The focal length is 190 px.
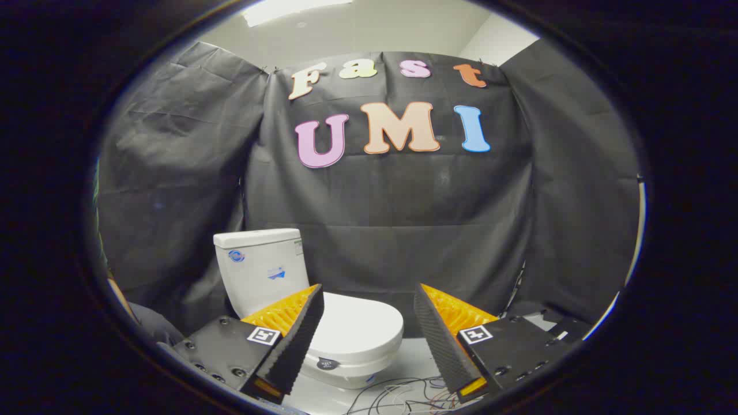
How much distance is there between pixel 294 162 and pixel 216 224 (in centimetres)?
55.0

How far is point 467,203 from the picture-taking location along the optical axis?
2.728ft

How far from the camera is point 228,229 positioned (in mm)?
747

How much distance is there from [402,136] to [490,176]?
1.608ft

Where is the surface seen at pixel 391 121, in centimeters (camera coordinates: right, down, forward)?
(8.1, -51.8, 81.2)

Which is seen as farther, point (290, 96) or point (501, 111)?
point (290, 96)

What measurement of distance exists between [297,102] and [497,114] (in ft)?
3.884

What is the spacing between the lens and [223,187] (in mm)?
709

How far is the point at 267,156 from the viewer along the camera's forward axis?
0.919 meters

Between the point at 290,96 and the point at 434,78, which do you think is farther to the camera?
the point at 290,96

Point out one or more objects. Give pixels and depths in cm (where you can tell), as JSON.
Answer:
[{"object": "floor", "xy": [412, 360]}, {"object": "toilet", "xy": [355, 326]}, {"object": "black wall", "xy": [391, 201], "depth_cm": 86.9}, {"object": "tank", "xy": [262, 267], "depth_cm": 55.2}]

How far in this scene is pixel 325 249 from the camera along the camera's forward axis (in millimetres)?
901

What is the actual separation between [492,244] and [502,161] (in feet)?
1.639

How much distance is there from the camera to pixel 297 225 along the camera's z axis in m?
0.915

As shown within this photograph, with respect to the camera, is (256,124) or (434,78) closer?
(434,78)

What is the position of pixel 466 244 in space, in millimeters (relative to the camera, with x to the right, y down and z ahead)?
(449, 167, 840)

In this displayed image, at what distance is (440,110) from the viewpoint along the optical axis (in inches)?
31.22

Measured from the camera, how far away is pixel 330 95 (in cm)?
83.5
